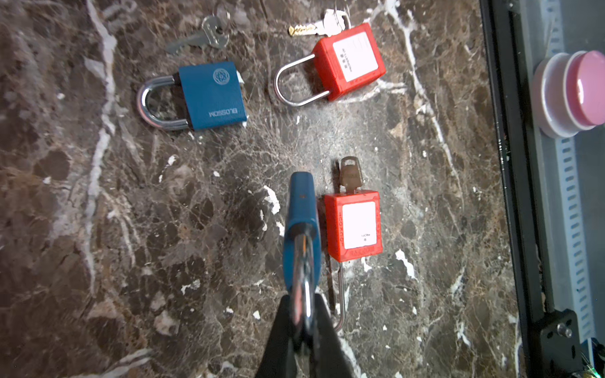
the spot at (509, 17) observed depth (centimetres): 24
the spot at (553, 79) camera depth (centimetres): 23
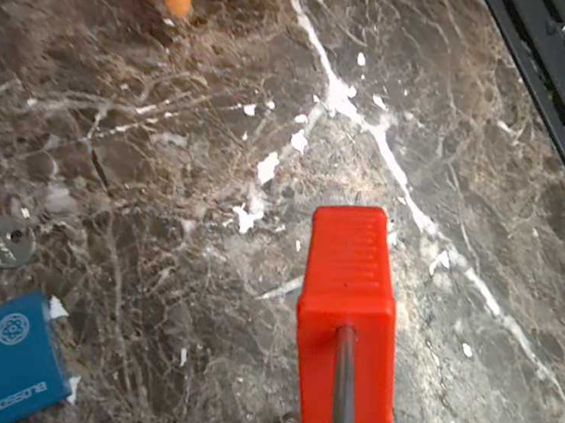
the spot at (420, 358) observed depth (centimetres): 23
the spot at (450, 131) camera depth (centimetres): 26
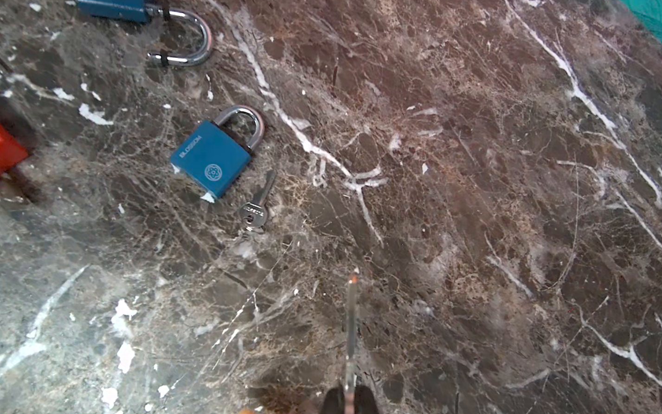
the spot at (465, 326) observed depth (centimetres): 23
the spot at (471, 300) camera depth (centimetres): 24
